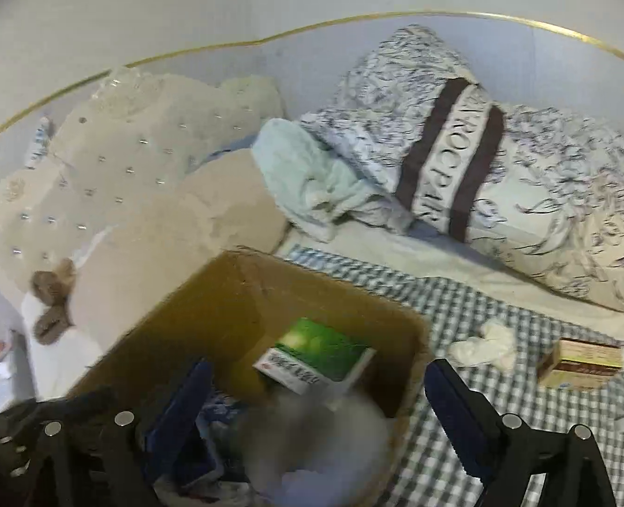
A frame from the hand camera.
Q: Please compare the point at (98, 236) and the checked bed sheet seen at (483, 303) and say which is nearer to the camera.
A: The checked bed sheet seen at (483, 303).
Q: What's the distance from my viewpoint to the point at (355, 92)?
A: ~27.0 in.
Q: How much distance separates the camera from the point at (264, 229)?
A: ~21.2 in.
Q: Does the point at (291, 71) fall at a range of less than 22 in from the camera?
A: No.
